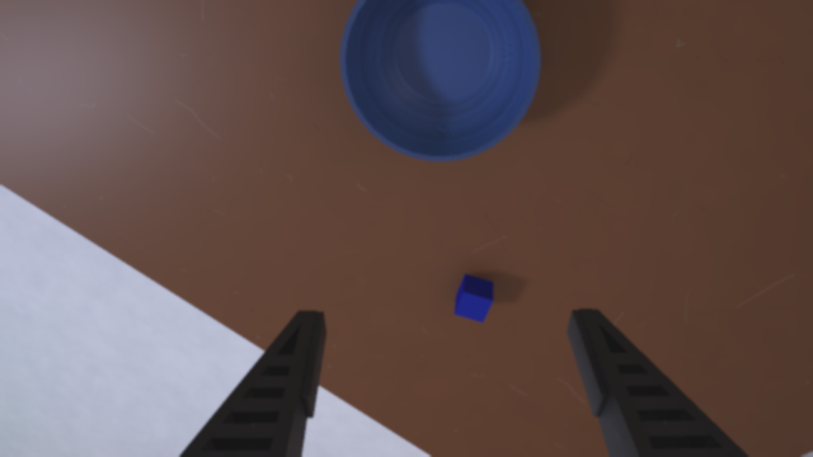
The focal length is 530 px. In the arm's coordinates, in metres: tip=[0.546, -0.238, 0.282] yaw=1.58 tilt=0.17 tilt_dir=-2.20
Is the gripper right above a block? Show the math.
Block: at (474, 298)
Spot straight below the gripper: (472, 98)
Offset right in the picture ≈ 0.010 m
Offset up in the picture ≈ -0.134 m
Picture right, in the arm's axes = (cos(yaw), sin(yaw)) = (cos(1.58), sin(1.58)) = (-0.009, 1.000)
Picture up, in the arm's axes = (-sin(yaw), cos(yaw)) = (-1.000, -0.009)
Move = offset right · picture right + offset up · picture up = 0.010 · (-0.009, 1.000) + (-0.134) · (-1.000, -0.009) = (0.134, 0.011) m
New position = tip + move = (0.546, -0.238) + (0.134, 0.011) = (0.680, -0.227) m
Length of the move = √(0.134² + 0.011²) = 0.134 m
Lined up (within 0.02 m)? 0.134 ≥ 0.02, so no
